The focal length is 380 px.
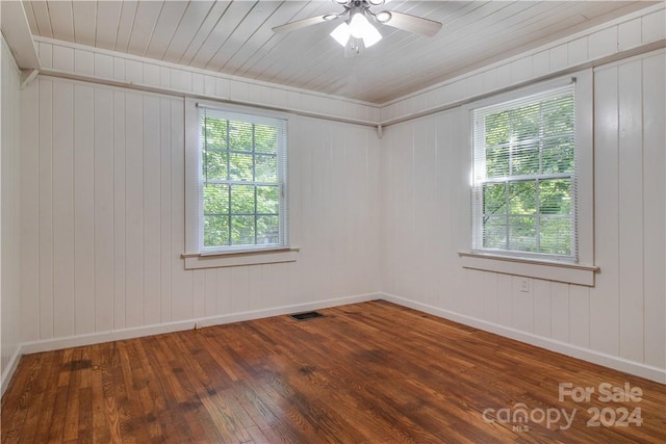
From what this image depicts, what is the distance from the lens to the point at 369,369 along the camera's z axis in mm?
2830

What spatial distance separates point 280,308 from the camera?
4.36 meters

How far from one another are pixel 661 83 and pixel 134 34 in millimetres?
3932

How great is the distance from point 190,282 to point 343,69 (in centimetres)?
266

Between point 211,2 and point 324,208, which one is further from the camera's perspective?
point 324,208

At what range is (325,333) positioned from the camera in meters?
3.71

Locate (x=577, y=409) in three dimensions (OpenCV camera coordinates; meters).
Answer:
(1.45, 1.11, 2.25)

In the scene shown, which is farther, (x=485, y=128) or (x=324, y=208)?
(x=324, y=208)

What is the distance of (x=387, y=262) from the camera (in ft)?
16.5

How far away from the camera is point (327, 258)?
4.72m

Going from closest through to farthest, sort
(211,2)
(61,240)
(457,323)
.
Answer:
1. (211,2)
2. (61,240)
3. (457,323)

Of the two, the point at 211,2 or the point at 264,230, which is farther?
the point at 264,230

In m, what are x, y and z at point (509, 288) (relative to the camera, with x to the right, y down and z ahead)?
(1.66, 0.63, 3.58)

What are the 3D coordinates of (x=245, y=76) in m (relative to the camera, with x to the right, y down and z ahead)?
(-0.94, -1.56, 4.05)

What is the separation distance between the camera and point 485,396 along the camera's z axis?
2400mm

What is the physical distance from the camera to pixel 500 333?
11.9 feet

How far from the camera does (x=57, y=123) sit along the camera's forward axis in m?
3.21

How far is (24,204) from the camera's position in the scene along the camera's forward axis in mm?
3068

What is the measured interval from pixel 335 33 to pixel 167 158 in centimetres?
206

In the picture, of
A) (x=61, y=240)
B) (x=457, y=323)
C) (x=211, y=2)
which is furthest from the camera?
(x=457, y=323)

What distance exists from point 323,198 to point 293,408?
110 inches

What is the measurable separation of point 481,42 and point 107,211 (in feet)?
11.8

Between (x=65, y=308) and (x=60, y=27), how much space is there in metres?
2.28
